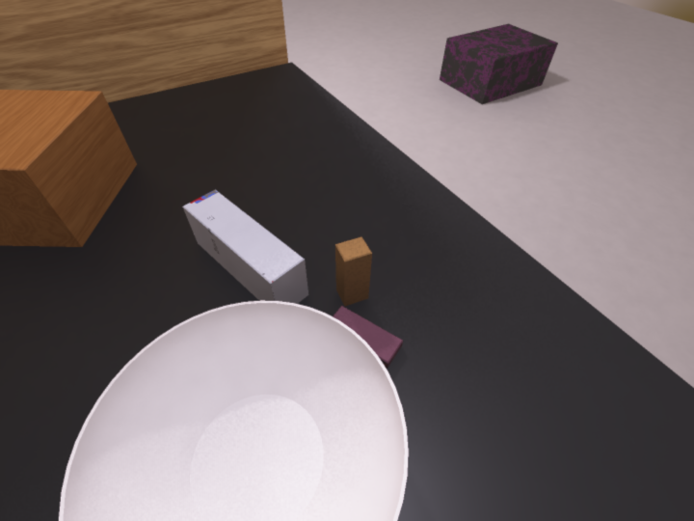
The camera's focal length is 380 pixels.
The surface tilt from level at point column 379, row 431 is 47°.
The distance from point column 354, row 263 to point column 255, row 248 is 71 mm.
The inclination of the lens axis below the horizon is 48°.
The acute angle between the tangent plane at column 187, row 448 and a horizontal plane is 30°.
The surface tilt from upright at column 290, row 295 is 0°.
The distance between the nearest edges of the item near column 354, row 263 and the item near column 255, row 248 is 22 mm.
